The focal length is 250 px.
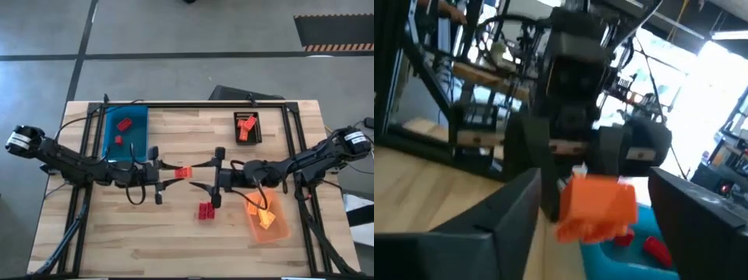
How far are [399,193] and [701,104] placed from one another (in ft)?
15.59

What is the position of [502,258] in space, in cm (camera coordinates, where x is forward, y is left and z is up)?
(6.3, 1.4, -2.9)

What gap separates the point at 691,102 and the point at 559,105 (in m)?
4.70

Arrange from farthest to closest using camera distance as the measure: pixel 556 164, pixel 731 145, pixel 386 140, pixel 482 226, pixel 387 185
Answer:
pixel 731 145, pixel 386 140, pixel 387 185, pixel 556 164, pixel 482 226

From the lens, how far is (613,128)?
199 mm

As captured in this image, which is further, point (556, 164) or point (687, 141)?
point (687, 141)

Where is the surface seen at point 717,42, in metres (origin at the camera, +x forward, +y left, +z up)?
(3.962, -2.559, 1.589)

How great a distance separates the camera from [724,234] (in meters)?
0.06

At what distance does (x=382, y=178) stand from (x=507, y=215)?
486 millimetres

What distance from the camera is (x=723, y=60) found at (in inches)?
159.39

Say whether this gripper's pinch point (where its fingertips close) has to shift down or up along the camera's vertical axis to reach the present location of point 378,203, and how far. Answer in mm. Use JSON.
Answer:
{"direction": "down", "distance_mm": 79}

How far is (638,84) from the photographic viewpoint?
3978mm

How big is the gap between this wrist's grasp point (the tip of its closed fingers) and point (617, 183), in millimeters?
13

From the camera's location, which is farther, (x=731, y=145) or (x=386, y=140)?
(x=731, y=145)

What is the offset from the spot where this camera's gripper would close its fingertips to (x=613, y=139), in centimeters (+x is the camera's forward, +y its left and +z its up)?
(8.5, -2.3, 1.8)

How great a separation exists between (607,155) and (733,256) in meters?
0.13

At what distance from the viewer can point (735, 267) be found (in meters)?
0.06

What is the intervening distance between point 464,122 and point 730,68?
5.01 m

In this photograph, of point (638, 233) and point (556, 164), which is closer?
point (556, 164)

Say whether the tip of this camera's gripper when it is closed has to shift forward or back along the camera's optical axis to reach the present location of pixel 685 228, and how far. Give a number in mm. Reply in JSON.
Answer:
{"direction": "back", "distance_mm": 30}

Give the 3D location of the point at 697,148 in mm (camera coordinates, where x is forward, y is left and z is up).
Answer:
(4119, -2301, -150)

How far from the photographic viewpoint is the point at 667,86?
4.23 metres

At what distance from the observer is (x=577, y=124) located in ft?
0.71

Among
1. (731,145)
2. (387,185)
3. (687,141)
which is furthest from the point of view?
(687,141)

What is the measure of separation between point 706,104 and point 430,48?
4.32 m

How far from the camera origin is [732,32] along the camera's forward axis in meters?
3.69

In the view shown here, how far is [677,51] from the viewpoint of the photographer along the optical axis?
159.50 inches
